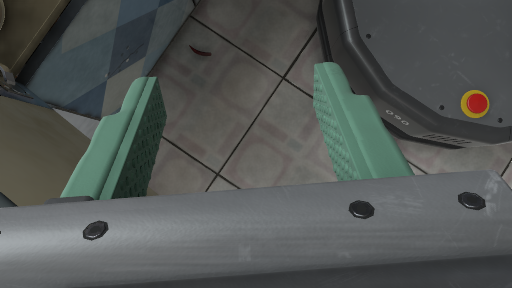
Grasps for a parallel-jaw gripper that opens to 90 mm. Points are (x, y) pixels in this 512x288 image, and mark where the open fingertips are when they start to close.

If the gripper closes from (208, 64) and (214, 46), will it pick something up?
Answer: No

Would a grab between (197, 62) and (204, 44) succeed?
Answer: Yes

